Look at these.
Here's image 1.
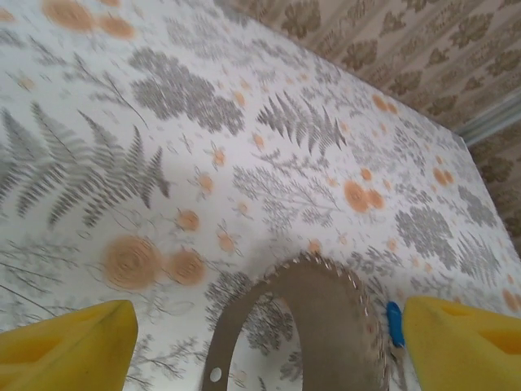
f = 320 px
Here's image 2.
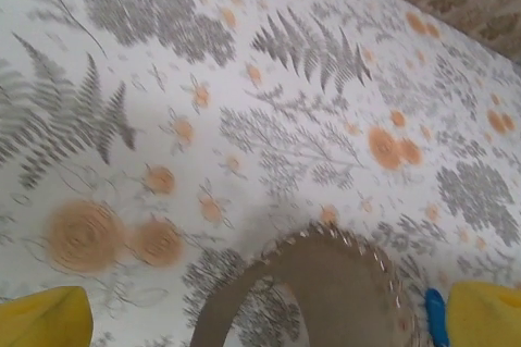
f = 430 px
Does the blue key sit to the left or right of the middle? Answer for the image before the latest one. Right
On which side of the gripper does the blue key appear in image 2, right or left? Right
